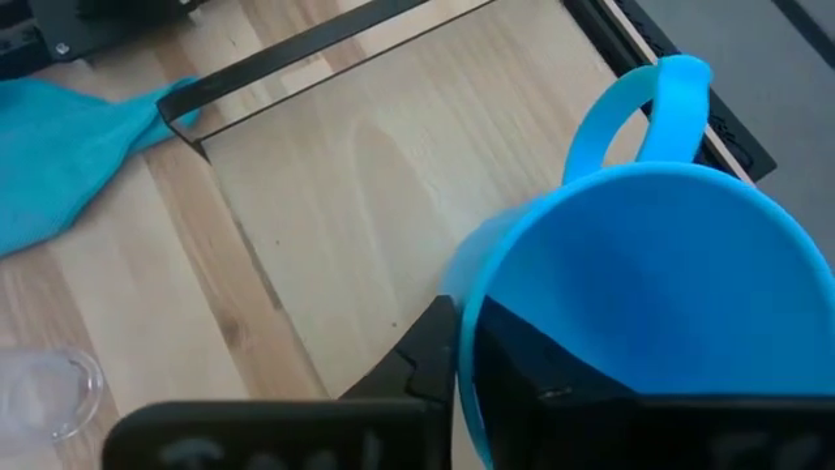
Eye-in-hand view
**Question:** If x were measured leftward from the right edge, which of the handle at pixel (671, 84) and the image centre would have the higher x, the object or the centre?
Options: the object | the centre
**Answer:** the centre

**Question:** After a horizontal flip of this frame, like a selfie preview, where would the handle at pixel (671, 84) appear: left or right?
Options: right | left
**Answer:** left

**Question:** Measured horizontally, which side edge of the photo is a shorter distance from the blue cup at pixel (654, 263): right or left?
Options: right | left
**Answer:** right

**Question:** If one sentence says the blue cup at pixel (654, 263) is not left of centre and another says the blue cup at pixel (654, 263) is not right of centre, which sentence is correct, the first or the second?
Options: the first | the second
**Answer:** the first

